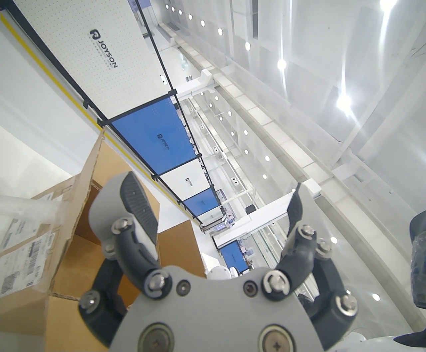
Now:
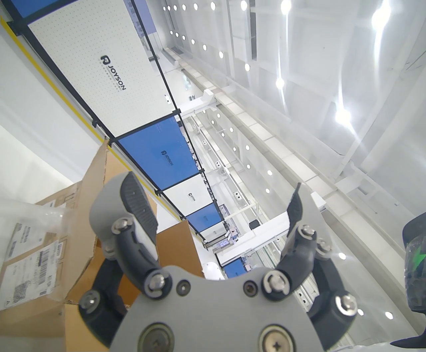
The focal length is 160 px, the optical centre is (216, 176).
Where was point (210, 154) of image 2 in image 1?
[207, 139]
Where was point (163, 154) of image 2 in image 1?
[159, 138]
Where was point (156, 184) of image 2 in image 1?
[153, 168]
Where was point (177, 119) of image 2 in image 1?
[174, 101]
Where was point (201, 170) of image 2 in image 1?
[199, 154]
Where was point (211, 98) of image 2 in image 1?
[209, 79]
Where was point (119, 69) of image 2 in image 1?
[110, 45]
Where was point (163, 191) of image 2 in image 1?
[160, 176]
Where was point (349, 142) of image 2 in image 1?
[349, 128]
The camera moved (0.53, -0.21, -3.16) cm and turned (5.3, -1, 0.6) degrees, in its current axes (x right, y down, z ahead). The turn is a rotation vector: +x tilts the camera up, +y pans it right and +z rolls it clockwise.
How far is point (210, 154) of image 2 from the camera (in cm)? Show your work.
In image 1: (207, 139)
Lens distortion: small
Without the rotation = (207, 139) rotated by (-5.3, 1, -0.6) degrees = (210, 154)
Disparity in x = 210 − 210 = 0 px, too small to triangulate
Estimated depth ≈ 783.0 cm
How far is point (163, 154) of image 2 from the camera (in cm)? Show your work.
In image 1: (159, 138)
Lens distortion: small
Without the rotation = (159, 138) rotated by (-5.3, 1, -0.6) degrees = (163, 154)
Disparity in x = 163 − 163 = 0 px, too small to triangulate
Estimated depth ≈ 296.2 cm
